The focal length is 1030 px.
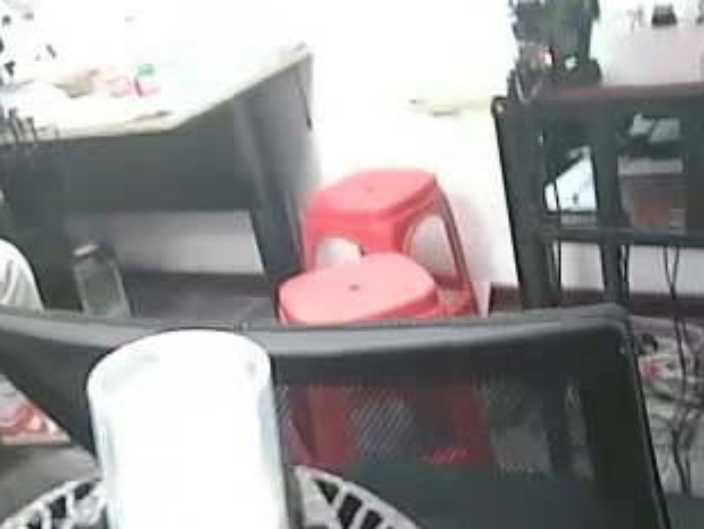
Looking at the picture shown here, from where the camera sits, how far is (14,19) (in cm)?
249.9

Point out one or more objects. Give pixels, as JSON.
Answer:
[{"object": "black office chair", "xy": [500, 432]}]

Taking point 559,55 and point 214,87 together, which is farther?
point 214,87

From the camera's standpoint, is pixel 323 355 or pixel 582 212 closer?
pixel 323 355

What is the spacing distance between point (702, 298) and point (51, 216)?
131.2cm

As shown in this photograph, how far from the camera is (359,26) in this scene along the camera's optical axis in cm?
212.5

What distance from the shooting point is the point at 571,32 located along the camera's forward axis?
1174 mm

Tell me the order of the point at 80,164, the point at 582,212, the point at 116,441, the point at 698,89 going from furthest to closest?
the point at 80,164
the point at 582,212
the point at 698,89
the point at 116,441

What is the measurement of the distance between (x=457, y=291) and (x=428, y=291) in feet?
1.436

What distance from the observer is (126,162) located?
2288 millimetres

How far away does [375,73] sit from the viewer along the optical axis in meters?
2.140

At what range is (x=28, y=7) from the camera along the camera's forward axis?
258.3cm

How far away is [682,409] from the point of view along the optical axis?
1729 mm

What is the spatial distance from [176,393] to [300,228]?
214.7 centimetres

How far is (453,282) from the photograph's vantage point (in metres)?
2.120

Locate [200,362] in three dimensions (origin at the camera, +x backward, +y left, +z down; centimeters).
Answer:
(-11.3, 1.7, 1.1)

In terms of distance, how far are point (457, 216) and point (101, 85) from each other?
80.5cm

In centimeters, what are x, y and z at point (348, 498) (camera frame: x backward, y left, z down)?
(-11.5, 0.0, 2.6)
